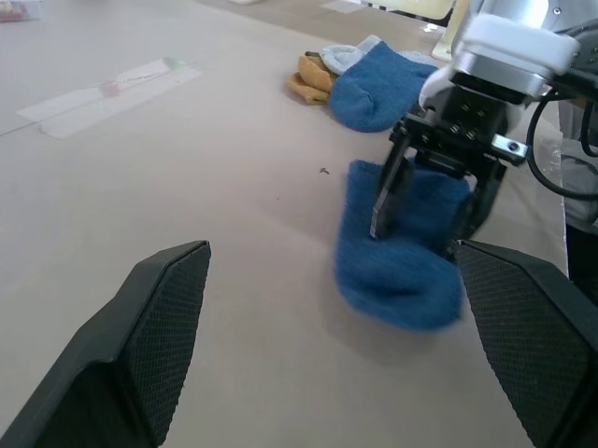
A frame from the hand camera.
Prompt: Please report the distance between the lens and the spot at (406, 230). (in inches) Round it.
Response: Estimated at 9 in.

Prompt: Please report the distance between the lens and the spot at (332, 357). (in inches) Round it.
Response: Estimated at 7 in.

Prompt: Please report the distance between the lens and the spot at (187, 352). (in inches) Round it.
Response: Estimated at 3 in.

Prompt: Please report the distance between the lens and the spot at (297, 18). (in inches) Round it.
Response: Estimated at 24 in.

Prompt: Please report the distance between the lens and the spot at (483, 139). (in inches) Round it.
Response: Estimated at 8 in.

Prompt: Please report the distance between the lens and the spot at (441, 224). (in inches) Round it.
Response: Estimated at 9 in.

